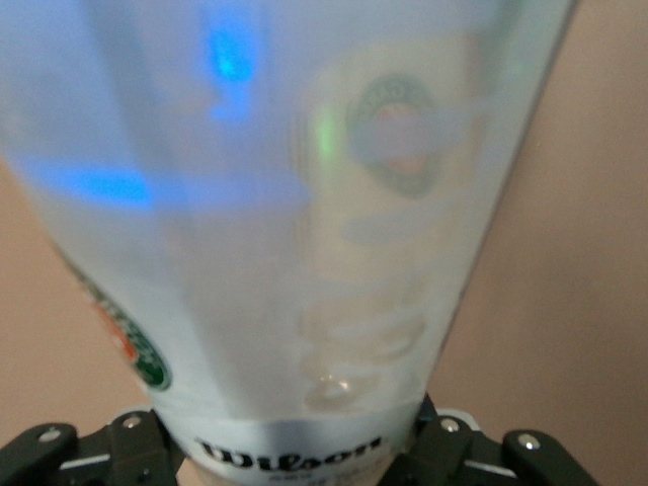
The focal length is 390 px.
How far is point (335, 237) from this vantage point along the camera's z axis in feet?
0.45

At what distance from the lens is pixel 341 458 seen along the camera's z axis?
0.09 metres

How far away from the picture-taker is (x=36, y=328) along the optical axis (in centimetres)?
25.0

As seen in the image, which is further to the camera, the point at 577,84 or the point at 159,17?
the point at 577,84

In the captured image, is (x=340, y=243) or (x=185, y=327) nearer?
(x=185, y=327)

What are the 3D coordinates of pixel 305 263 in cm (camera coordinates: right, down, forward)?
(-0.7, 0.5, 12.4)

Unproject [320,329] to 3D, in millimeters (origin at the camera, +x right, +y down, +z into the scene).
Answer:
(-2, 21, 102)

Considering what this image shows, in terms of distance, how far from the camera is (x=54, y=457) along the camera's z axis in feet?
0.32

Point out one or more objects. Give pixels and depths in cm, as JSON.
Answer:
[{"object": "can", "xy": [305, 203], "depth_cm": 13.8}]

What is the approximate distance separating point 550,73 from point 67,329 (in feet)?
1.32

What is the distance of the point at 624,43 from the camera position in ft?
1.07

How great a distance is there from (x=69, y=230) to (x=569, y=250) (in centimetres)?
26.6

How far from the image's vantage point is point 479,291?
0.24 metres

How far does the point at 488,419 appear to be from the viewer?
0.21 m

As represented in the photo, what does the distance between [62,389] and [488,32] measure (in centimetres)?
33.8

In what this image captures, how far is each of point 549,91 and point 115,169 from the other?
31.8 centimetres

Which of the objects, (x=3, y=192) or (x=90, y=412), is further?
(x=3, y=192)

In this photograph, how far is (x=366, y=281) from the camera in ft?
0.41
